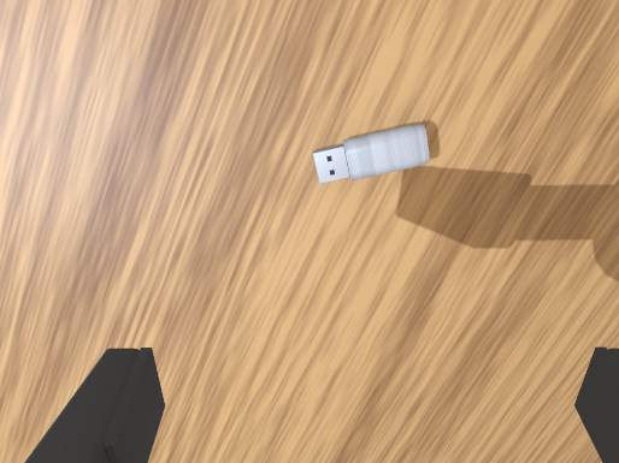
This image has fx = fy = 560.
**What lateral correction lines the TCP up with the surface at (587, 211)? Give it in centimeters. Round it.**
Right by 10 cm

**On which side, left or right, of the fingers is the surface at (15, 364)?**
Left

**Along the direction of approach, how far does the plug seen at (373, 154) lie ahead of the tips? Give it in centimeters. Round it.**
11 cm

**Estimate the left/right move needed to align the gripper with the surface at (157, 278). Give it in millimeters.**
Left by 80 mm

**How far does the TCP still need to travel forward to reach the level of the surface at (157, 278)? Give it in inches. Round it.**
4 in

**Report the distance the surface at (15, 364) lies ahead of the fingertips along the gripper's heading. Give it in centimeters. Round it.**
10 cm

